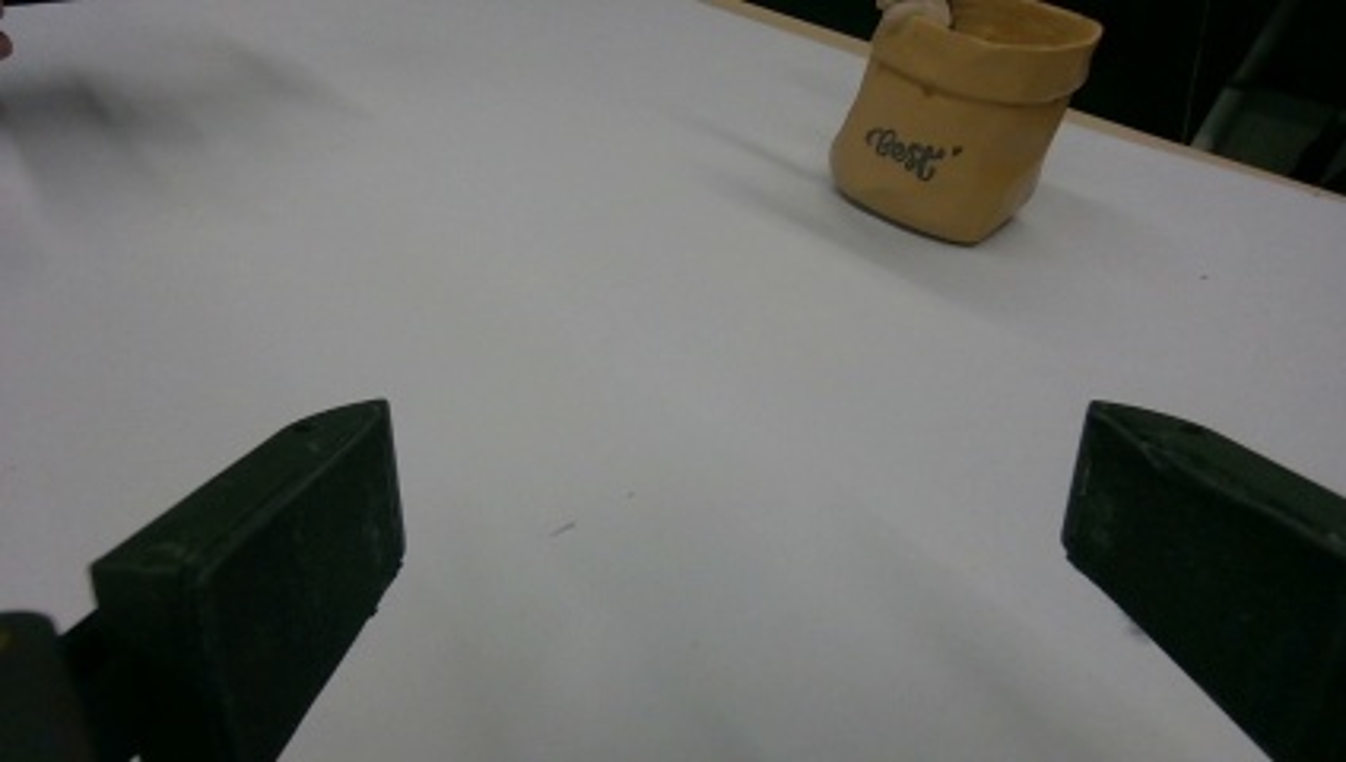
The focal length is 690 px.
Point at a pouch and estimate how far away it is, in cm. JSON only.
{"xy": [963, 109], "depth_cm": 24.5}
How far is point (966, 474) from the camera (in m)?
0.19
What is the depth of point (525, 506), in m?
0.17
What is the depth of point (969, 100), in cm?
24.2
